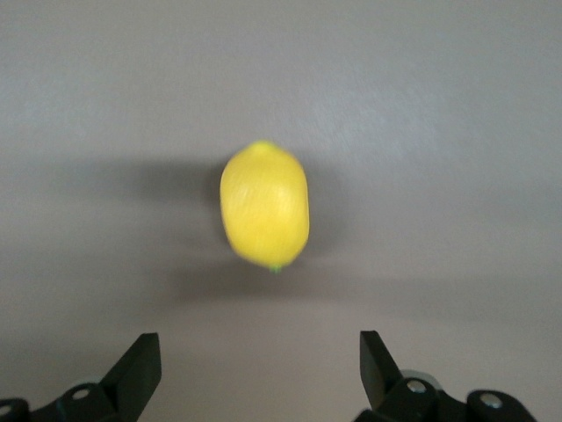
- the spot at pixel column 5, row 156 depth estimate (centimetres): 26
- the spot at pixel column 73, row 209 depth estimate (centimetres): 27
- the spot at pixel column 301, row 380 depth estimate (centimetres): 29
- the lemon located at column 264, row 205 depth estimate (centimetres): 20
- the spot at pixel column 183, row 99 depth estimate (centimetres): 25
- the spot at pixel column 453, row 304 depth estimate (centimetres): 27
